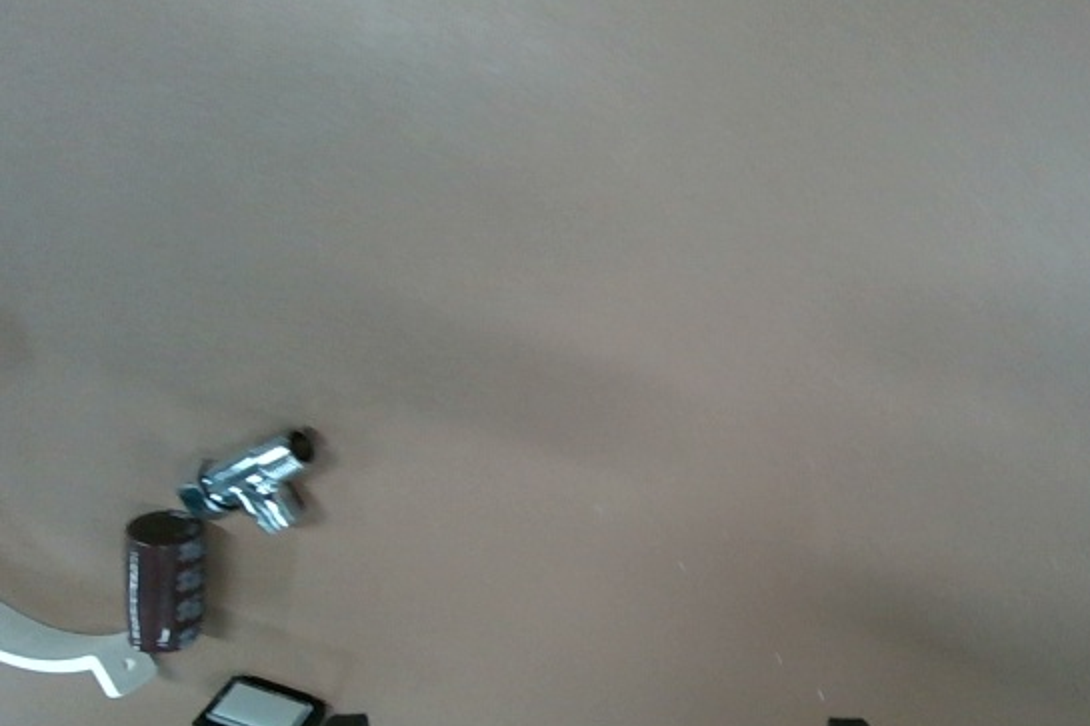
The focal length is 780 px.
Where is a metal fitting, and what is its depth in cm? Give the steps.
Pixel: (251, 481)
Endpoints: (241, 452), (271, 533)
Apparent size = sqrt((271 - 241)^2 + (533 - 452)^2) = 86 px
Actual size: about 3.7 cm
Depth = focal length * actual size / apparent size = 780 * 3.7 / 86 = 33.6 cm
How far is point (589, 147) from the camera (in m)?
0.270
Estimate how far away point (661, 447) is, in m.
0.307
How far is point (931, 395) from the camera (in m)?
0.283
